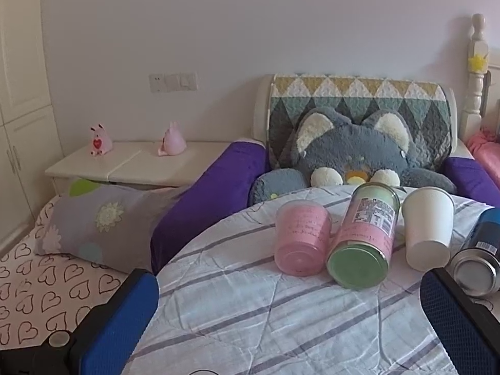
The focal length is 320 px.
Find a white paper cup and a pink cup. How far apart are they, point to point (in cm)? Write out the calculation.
White paper cup: at (427, 229), depth ~ 32.3 cm
Pink cup: at (300, 236), depth ~ 32.6 cm
Offset across the image ~ 14.1 cm
Depth offset = 32.6 - 32.3 = 0.3 cm
Distance = sqrt(offset across the image**2 + depth offset**2) = sqrt(14.1**2 + 0.3**2) = 14.1 cm
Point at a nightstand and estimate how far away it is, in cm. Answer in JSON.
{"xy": [130, 163], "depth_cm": 127.3}
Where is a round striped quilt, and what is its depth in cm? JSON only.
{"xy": [294, 355], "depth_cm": 24.5}
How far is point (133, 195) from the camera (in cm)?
104.1
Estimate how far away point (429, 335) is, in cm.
25.3
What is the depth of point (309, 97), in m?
1.093
